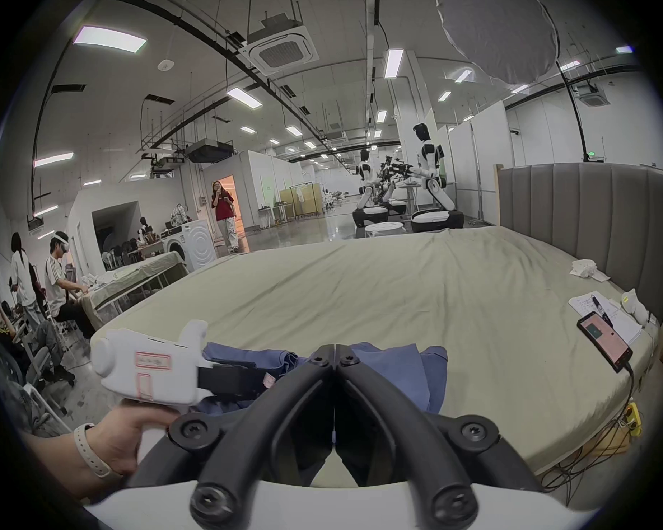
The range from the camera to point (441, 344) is 1.0 feet.
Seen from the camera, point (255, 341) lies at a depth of 1.4 feet.
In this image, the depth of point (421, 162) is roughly 7.6 feet.
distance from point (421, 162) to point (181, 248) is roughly 11.6 feet
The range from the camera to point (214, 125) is 20.0 feet.
